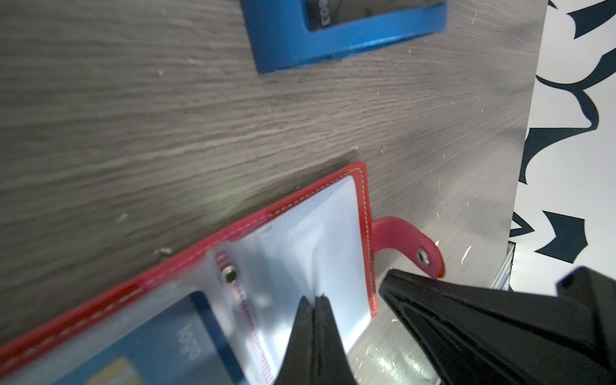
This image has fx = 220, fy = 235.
For my depth test, please say which of the dark card at (x=351, y=8) and the spot at pixel (x=349, y=170) is the farther object.
1. the spot at pixel (x=349, y=170) 2. the dark card at (x=351, y=8)

1. the spot at pixel (x=349, y=170)

Find the distance between the spot at pixel (x=311, y=144) and the camera.
1. 0.164 m 2. 0.097 m

2. 0.097 m

How far is the dark card at (x=351, y=8) to the spot at pixel (x=520, y=328)?
1. 0.068 m 2. 0.040 m 3. 0.117 m

3. 0.117 m

Determine whether the spot at pixel (x=567, y=56) is positioned at a distance of less than 0.84 m from the camera.
1. Yes 2. No

1. Yes

How far apart, point to point, are the spot at pixel (x=311, y=144) and the spot at pixel (x=529, y=269)?
1. 1.498 m 2. 3.102 m 3. 0.723 m

3. 0.723 m

0.032 m — is the spot at pixel (x=108, y=342) closer than that to the camera?
1. No 2. Yes

1. No

